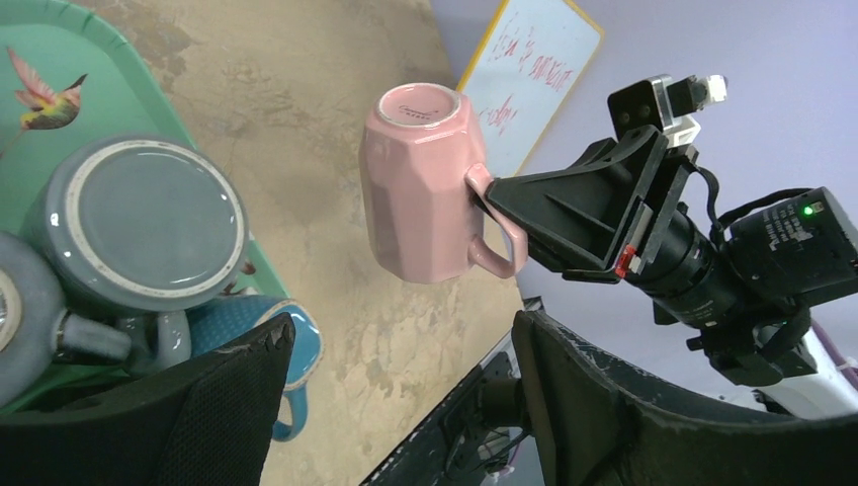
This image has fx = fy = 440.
Tell me the distance between the camera and the pink mug near 424,172.
A. 120 millimetres B. 236 millimetres C. 465 millimetres
B

How long is the pink mug near 424,172 please?
A. 240 millimetres B. 120 millimetres
B

What's nearer the camera in this picture, the large grey mug near 135,225 or the green tray?
A. the green tray B. the large grey mug
B

